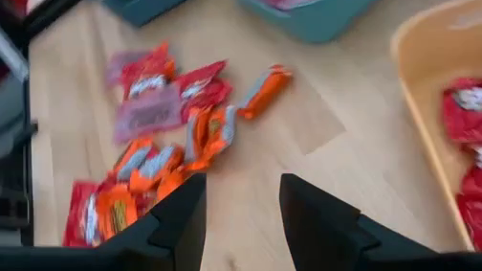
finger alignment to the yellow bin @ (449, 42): 18.0 cm right; 3.5 cm up
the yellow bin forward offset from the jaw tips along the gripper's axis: 16.3 cm
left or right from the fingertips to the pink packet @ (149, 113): Left
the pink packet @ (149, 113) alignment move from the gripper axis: 10.2 cm left; 7.1 cm down
